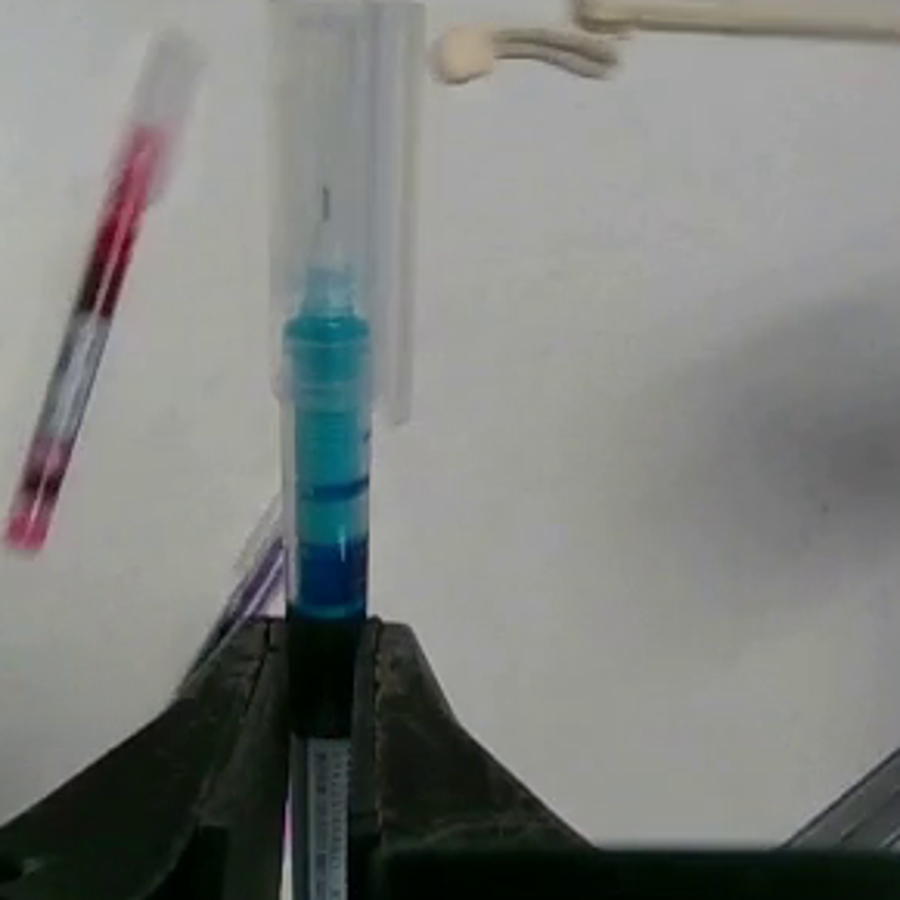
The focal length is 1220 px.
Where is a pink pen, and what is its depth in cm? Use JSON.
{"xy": [169, 72], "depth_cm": 32.8}
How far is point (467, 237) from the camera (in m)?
0.379
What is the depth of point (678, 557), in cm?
42.4
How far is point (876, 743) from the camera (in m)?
0.481
